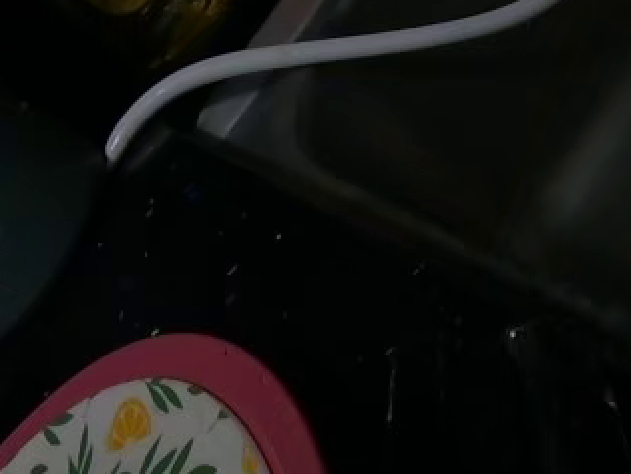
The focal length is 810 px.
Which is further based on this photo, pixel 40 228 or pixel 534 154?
pixel 534 154

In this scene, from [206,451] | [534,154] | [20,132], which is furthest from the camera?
[534,154]

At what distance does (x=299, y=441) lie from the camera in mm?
156

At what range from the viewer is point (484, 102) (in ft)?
1.30

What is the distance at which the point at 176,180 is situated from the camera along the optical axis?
32.5cm

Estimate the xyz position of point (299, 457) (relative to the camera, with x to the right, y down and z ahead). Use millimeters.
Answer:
(-3, 42, 154)

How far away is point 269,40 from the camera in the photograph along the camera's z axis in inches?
14.45

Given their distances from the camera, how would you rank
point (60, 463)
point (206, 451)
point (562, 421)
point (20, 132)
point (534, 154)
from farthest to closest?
point (534, 154) > point (20, 132) > point (60, 463) > point (206, 451) > point (562, 421)

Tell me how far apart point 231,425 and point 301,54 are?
21.3 centimetres

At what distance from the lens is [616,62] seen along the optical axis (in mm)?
428

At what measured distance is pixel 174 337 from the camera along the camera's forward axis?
213 mm

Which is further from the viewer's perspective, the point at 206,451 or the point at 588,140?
the point at 588,140

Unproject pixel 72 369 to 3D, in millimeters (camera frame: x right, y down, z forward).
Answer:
(-85, 47, 292)

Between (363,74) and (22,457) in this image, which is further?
(363,74)

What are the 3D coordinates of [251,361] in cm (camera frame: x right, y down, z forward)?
(-1.4, 2.8, 18.0)

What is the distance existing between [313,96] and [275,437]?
22.0 centimetres

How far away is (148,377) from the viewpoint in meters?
0.22

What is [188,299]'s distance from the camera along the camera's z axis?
0.856 ft

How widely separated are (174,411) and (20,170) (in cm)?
16.9

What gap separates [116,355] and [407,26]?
21.7 centimetres

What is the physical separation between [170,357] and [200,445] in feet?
0.10

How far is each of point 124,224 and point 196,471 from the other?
0.555 ft

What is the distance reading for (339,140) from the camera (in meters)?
0.37
